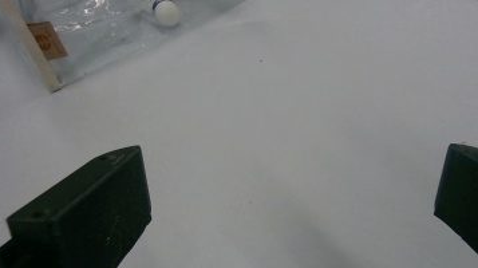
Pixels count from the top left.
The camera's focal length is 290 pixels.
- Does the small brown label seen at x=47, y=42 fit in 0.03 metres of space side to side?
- Yes.
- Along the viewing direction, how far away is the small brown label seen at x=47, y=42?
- Around 10.1 inches.
